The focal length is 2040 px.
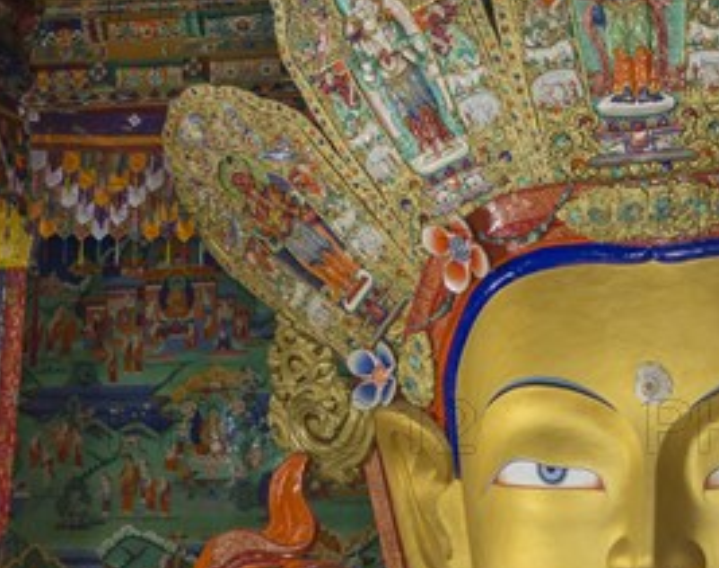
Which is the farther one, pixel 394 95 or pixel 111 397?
pixel 111 397

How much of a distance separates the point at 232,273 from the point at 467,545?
1057 mm

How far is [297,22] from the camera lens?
550 cm

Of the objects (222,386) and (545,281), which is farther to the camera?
(222,386)

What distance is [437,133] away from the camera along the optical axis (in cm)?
540

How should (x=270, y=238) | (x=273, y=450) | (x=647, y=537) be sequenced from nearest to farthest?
(x=647, y=537), (x=270, y=238), (x=273, y=450)

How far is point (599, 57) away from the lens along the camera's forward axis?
5238mm

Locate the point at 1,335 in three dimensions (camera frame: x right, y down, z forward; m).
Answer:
(-1.12, 0.16, 6.39)

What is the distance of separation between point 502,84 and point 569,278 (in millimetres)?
539

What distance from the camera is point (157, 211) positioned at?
21.1 ft

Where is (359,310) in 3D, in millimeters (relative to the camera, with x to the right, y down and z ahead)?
(0, 74, 5636)

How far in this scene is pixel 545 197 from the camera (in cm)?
530

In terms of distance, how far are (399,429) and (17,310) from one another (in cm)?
153

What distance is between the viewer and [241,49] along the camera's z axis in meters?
6.59

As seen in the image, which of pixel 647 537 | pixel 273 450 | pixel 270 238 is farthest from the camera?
pixel 273 450

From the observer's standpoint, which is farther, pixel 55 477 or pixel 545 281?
pixel 55 477

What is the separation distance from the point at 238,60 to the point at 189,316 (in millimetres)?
941

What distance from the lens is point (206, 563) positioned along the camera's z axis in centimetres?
569

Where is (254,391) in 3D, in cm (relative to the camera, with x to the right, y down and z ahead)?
(-35, 36, 685)

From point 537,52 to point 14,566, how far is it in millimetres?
2745

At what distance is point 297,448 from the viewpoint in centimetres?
564

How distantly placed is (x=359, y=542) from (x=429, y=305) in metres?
1.30

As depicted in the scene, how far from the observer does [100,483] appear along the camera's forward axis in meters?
6.91
